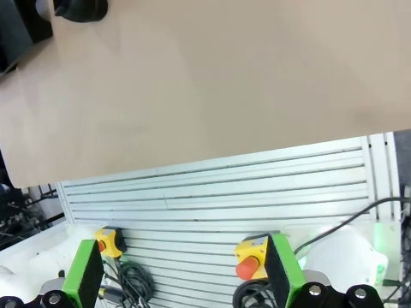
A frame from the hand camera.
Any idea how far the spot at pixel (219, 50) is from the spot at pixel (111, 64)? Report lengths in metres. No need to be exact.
0.23m
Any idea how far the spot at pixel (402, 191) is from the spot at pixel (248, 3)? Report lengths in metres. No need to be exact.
1.07m
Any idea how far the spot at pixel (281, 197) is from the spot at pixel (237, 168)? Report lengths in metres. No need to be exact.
0.11m
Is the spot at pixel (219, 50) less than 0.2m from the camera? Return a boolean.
False
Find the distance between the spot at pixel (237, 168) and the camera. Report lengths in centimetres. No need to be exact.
63cm
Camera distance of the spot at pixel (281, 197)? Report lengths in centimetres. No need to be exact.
59cm
